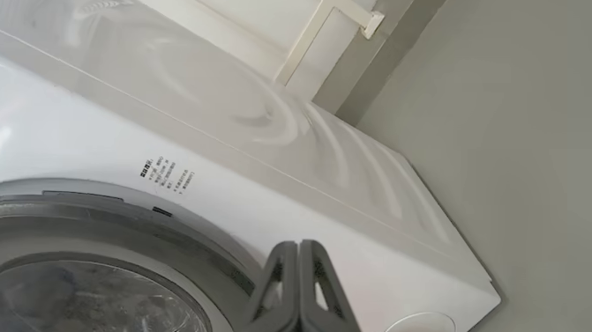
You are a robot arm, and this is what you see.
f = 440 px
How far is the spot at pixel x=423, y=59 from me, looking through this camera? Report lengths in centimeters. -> 112.0
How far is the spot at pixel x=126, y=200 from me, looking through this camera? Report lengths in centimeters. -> 41.1
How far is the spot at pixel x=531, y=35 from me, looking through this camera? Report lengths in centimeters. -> 80.3
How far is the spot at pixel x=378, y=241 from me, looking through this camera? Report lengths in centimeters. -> 48.7
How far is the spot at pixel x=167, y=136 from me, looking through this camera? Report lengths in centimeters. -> 41.0
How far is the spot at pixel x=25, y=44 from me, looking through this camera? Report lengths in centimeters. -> 39.8
